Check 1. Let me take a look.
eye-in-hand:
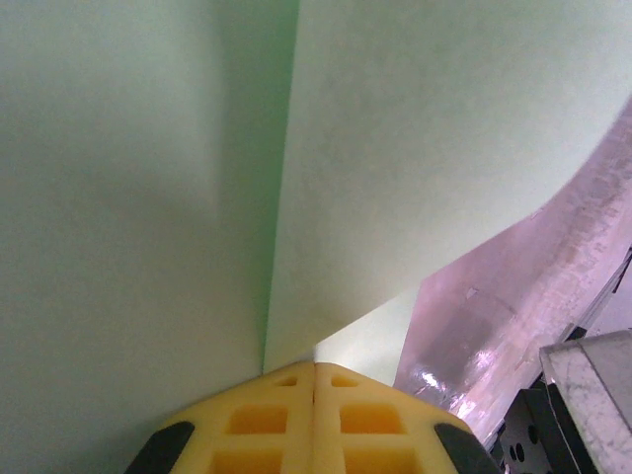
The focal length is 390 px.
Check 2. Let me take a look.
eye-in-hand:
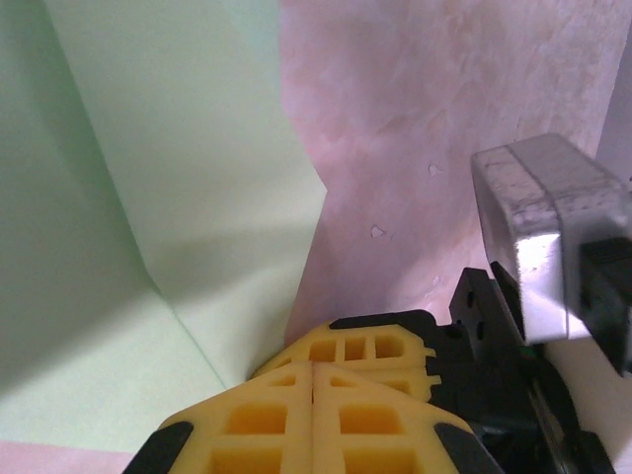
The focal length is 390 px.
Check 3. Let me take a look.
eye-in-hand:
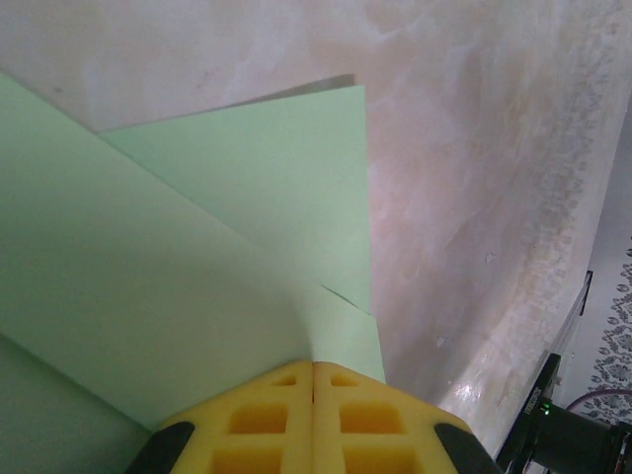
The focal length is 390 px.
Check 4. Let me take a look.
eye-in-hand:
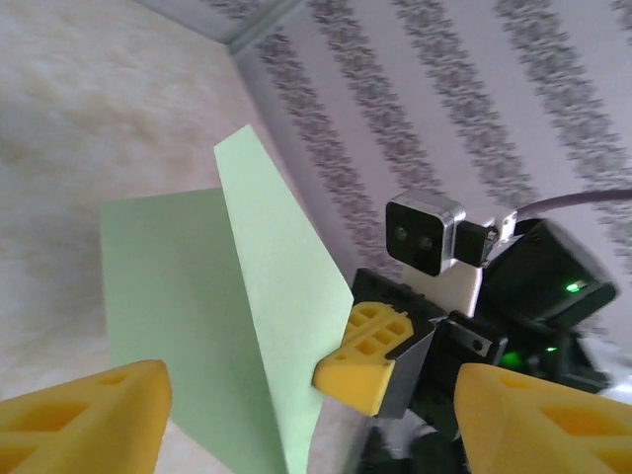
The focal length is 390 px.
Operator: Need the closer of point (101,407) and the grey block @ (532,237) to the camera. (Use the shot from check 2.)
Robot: The grey block @ (532,237)
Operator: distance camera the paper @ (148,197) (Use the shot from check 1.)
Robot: Roughly 51 mm
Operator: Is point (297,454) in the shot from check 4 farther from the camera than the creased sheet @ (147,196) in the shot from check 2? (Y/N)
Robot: Y
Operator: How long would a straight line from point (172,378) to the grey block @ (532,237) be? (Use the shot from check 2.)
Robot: Roughly 105 mm
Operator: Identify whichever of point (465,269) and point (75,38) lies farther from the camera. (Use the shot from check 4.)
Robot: Point (75,38)
